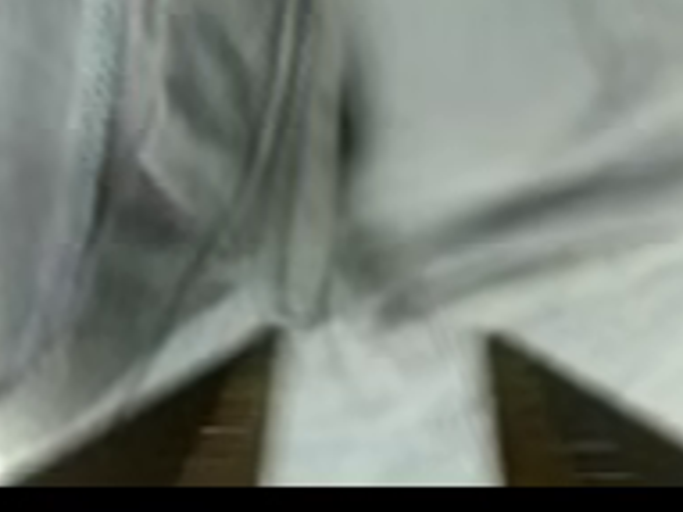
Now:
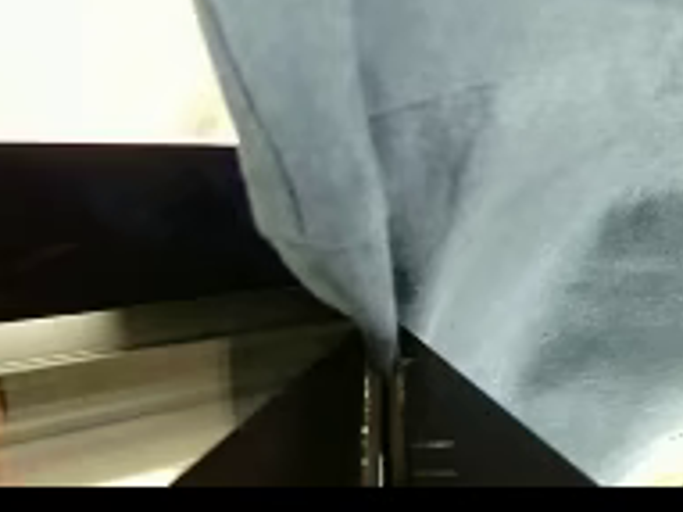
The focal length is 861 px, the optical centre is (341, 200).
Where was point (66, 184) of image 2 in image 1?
out of view
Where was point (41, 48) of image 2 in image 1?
out of view
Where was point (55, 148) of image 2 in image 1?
out of view
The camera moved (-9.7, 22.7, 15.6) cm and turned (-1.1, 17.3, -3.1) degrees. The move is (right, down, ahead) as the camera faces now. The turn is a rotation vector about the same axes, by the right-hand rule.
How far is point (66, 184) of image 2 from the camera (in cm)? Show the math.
In image 1: out of view, so can't triangulate
Depth by eye: about 13.8 cm
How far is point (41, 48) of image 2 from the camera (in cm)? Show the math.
In image 1: out of view, so can't triangulate
Depth by eye: about 12.5 cm
